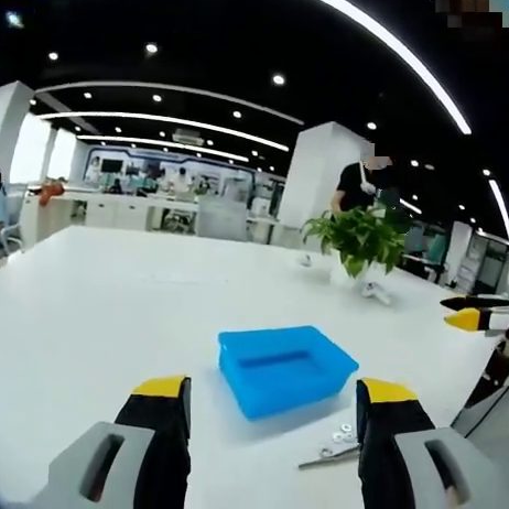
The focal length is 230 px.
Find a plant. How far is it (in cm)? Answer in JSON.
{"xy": [365, 236], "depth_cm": 68.9}
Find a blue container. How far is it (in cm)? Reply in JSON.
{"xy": [279, 370], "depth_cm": 32.4}
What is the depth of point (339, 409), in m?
0.269
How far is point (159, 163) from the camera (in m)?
4.385
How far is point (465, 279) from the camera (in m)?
4.058
